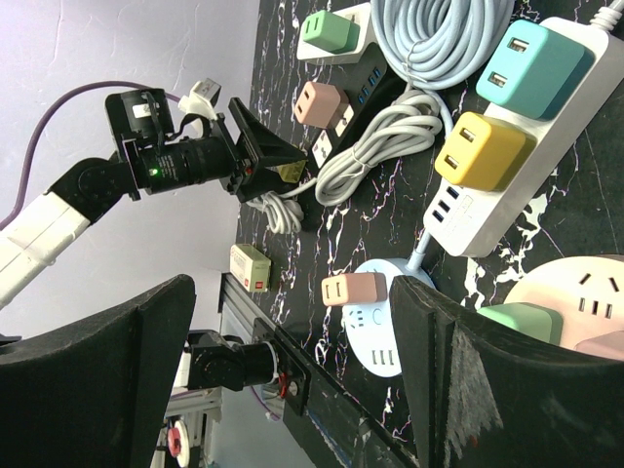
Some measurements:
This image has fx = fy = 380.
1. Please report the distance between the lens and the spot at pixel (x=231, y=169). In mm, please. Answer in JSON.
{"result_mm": 495}
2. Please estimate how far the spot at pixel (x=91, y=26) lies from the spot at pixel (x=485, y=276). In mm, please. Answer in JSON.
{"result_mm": 717}
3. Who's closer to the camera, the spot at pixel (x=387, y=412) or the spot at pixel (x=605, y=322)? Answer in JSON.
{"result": "spot at pixel (x=605, y=322)"}
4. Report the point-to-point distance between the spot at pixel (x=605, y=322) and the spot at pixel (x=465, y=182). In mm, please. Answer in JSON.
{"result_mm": 103}
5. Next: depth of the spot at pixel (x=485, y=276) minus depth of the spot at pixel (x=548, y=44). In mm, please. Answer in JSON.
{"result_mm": 107}
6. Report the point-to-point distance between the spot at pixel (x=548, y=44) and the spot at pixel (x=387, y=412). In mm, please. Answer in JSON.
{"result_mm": 337}
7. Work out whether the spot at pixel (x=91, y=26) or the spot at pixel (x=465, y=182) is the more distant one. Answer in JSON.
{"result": "spot at pixel (x=91, y=26)"}
